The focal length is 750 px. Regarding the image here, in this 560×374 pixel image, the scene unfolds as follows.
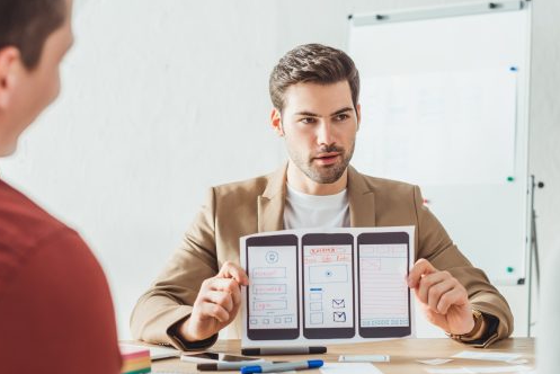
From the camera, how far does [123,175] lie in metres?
3.72

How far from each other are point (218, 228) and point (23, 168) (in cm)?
196

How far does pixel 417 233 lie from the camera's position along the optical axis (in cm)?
218

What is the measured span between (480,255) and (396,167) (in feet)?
1.58

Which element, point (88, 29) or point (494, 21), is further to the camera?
point (88, 29)

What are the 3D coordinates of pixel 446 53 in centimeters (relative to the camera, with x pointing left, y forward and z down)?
(-67, 301, -54)

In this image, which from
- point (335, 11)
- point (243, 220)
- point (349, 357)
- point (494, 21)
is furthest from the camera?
point (335, 11)

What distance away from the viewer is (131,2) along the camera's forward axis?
3738 mm

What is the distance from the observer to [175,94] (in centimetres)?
369

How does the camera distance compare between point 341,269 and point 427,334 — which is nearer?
point 341,269

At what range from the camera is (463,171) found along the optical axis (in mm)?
2957

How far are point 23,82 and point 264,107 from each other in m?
2.85

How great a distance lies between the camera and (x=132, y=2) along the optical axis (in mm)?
3738

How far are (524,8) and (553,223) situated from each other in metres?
0.94

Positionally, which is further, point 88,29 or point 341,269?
point 88,29

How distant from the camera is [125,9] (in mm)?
3740

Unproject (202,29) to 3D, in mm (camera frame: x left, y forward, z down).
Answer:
(383, 3688, -774)

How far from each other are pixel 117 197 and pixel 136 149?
0.26 meters

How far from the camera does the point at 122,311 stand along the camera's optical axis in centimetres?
375

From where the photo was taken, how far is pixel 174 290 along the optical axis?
2044 mm

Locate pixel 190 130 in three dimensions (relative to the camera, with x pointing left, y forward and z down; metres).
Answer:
(0.44, 3.67, -0.28)

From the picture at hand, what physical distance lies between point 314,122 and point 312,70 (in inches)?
6.0

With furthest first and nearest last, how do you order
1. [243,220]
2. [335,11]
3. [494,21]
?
[335,11] → [494,21] → [243,220]
